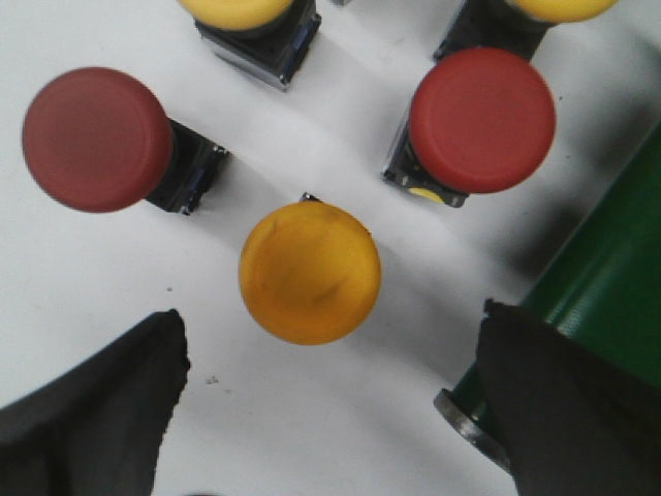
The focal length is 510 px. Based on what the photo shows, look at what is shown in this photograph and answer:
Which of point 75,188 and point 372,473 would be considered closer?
point 75,188

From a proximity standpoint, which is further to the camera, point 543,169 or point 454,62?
point 543,169

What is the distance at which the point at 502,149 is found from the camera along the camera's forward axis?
0.434 feet

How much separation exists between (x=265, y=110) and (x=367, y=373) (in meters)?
0.12

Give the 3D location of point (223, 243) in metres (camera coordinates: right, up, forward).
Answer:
(-0.044, -0.007, 0.207)

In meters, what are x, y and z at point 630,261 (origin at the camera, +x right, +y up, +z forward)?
(0.082, -0.010, 0.139)

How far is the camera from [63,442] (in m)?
0.07

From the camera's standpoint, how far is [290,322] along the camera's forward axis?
132mm

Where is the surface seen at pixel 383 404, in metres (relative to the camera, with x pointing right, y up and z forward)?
(0.021, -0.074, 0.209)

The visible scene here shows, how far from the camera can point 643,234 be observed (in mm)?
139

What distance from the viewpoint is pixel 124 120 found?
0.430 ft

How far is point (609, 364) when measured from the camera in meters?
0.09

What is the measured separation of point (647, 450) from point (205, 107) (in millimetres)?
184

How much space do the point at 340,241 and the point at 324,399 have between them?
0.10 meters

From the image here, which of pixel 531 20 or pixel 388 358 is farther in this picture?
pixel 388 358

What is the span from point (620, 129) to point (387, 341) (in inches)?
5.03

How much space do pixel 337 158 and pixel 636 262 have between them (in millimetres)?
112

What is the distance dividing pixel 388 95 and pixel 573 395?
0.15 m

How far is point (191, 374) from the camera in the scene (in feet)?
0.68

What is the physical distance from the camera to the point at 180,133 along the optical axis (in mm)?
168

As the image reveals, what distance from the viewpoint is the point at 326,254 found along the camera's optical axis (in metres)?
0.13
